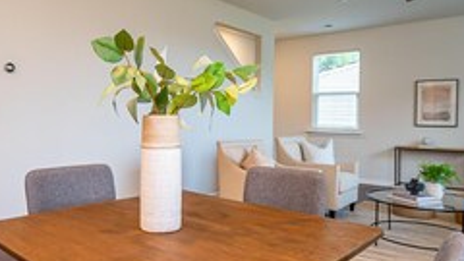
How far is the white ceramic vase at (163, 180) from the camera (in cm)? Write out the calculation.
Edge pixels: (160, 114), (160, 233)
Actual span ≈ 38.2 cm
Span in pixels = 233 − 114 = 119 px
Focal length ≈ 420 px
Depth = focal length × actual span ÷ span in pixels = 420 × 38.2 ÷ 119 = 134.8 cm
